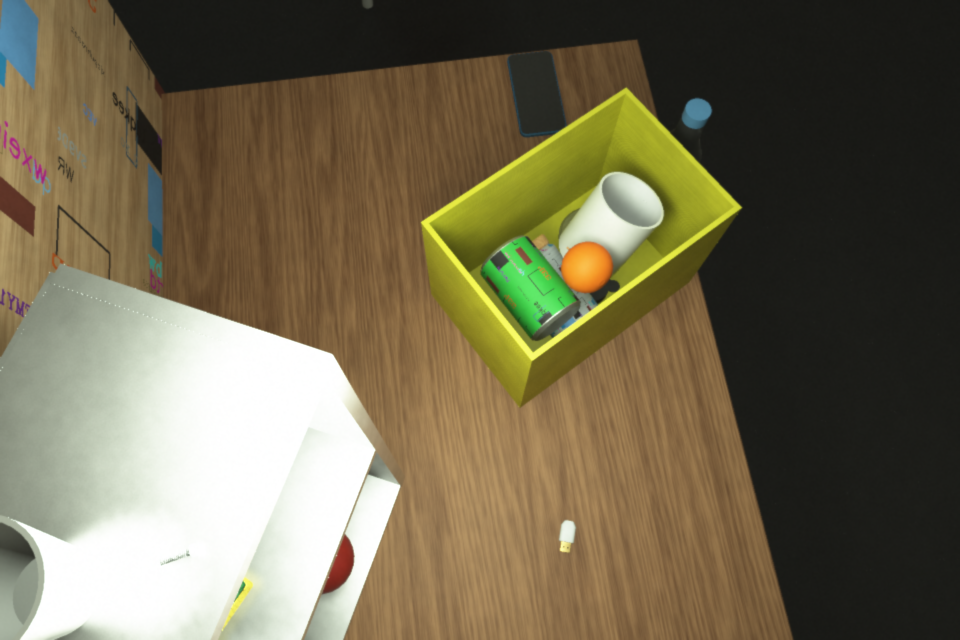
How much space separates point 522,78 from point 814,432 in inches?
39.66

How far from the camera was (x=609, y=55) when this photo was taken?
119.2 centimetres

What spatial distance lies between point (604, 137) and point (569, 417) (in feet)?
1.20

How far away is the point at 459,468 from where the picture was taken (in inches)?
38.41

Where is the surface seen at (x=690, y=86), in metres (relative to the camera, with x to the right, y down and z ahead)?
(0.532, -0.590, 1.926)

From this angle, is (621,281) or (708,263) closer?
(621,281)

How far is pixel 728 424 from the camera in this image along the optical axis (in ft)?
3.27

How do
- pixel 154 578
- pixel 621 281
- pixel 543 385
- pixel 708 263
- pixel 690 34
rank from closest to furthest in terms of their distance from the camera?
1. pixel 154 578
2. pixel 543 385
3. pixel 621 281
4. pixel 708 263
5. pixel 690 34

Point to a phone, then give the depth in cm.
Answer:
[536,94], 115.7 cm

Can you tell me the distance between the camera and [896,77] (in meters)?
1.94

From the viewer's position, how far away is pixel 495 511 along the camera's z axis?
958 millimetres

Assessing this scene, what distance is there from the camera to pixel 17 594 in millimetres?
417

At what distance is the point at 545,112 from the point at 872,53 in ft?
4.21

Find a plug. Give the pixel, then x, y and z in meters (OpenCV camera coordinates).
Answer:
(567, 535), at (0.108, 0.266, 0.939)

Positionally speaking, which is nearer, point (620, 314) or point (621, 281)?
point (620, 314)

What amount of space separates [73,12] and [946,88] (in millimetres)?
1969

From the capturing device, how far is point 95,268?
851 millimetres

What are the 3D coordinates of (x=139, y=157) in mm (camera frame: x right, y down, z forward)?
(-461, -220, 1032)

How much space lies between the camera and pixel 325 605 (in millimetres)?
906
